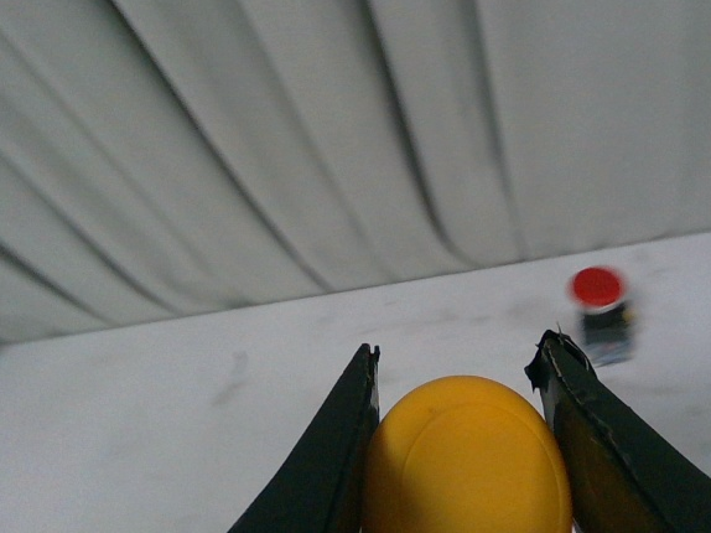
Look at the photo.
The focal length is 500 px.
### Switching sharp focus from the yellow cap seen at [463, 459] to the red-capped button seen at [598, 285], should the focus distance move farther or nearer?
Farther.

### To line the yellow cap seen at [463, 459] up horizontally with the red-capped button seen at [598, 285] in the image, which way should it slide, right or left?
Right.

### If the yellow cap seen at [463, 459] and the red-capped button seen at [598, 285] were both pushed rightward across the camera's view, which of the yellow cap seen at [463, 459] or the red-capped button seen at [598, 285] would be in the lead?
The red-capped button.

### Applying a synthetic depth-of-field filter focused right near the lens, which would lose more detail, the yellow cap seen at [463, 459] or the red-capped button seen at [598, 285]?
The red-capped button.

